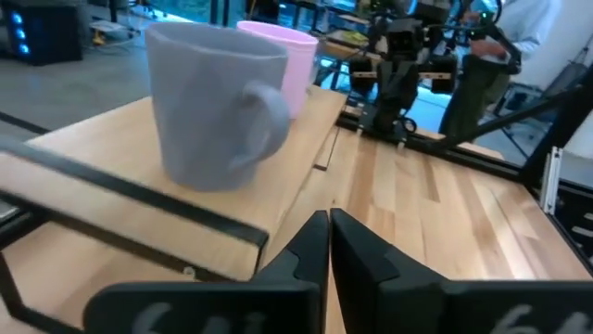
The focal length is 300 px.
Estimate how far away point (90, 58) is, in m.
3.19
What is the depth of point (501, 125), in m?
0.69
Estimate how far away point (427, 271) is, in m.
0.06
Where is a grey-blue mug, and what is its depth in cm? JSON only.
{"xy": [218, 106], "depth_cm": 17.6}
